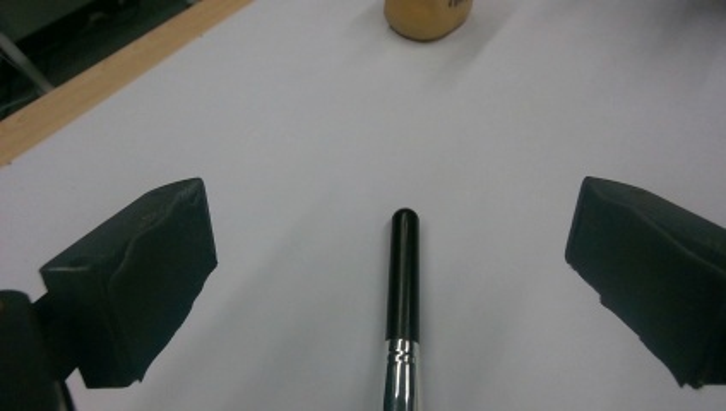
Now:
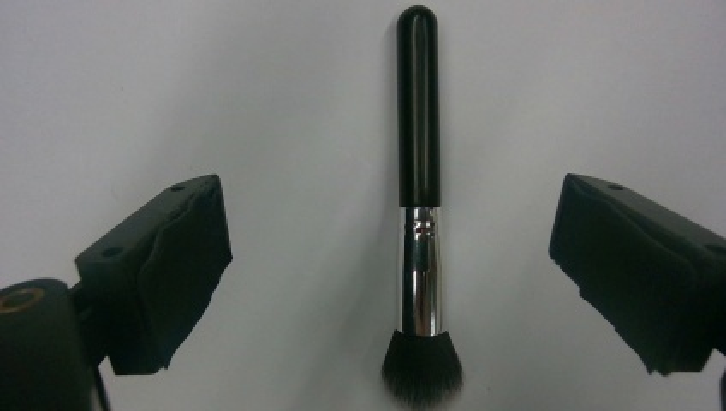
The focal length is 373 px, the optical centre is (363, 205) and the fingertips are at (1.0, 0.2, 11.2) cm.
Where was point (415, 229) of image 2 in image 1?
[397, 358]
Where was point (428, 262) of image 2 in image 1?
[407, 387]
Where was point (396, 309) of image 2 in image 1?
out of view
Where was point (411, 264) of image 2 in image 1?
[392, 388]
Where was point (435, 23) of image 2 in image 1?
[417, 218]
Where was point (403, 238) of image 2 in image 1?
[386, 367]
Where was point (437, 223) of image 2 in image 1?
[417, 357]
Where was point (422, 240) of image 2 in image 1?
[402, 367]
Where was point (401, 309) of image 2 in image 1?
out of view
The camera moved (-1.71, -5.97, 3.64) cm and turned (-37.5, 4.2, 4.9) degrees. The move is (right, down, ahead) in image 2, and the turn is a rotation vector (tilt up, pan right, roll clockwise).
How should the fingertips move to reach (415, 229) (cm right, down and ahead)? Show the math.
Match in image 1: (397, 358)
Lens distortion: small
With the camera's turn undone = (397, 358) rotated by (37.5, -4.2, -4.9) degrees = (370, 102)
Shift in y = 102 - 229 = -127 px
Pixels from centre = 102 - 205 = -103 px
Depth = (focal length * move down - pixels from centre * move ahead) / shift = (373 * (-5.97) - (-103) * 3.64) / (-127) = (-2226.81 - (-374.92)) / (-127) = -1851.89 / (-127) = 14.6 cm
Right of the camera = (x - centre x) * depth / focal length = (415 - 363) * 14.6 / 373 = 2.0 cm
Down from the camera = (y - centre y) * depth / focal length = (229 - 205) * 14.6 / 373 = 0.9 cm
Offset = (right, down, depth) - fingertips = (2.0, 0.9, 14.6) - (1.0, 0.2, 11.2) = (1.0, 0.7, 3.4) cm
Between the fingers? no
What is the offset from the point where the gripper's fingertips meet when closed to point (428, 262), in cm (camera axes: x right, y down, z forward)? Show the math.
Match in image 1: (407, 387)
Lens distortion: small
With the camera's turn undone = (407, 387) rotated by (37.5, -4.2, -4.9) degrees = (380, 126)
Shift in y = 126 - 262 = -136 px
Pixels from centre = 126 - 205 = -79 px
Depth = (focal length * move down - pixels from centre * move ahead) / shift = (373 * (-5.97) - (-79) * 3.64) / (-136) = (-2226.81 - (-287.56)) / (-136) = -1939.25 / (-136) = 14.3 cm
Right of the camera = (x - centre x) * depth / focal length = (428 - 363) * 14.3 / 373 = 2.5 cm
Down from the camera = (y - centre y) * depth / focal length = (262 - 205) * 14.3 / 373 = 2.2 cm
Offset = (right, down, depth) - fingertips = (2.5, 2.2, 14.3) - (1.0, 0.2, 11.2) = (1.5, 2.0, 3.1) cm
Between the fingers? no
